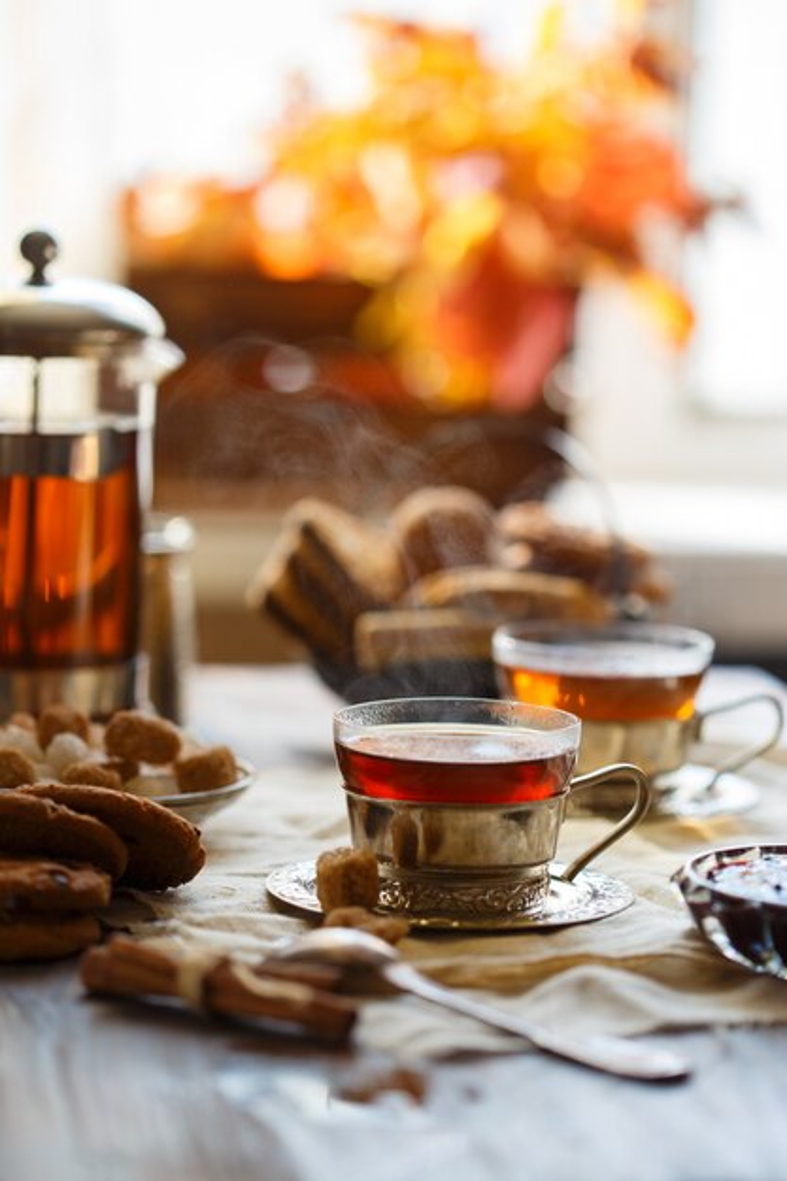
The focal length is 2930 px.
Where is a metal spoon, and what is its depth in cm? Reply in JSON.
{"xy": [423, 987], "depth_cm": 91.9}
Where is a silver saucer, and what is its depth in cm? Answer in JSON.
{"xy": [553, 910], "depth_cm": 103.5}
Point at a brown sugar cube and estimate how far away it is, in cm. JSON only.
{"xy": [368, 923], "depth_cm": 97.0}
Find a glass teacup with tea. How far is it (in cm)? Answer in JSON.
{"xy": [467, 802], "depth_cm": 102.1}
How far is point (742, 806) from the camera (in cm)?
125.6
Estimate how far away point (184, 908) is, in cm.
104.1
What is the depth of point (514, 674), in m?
1.285
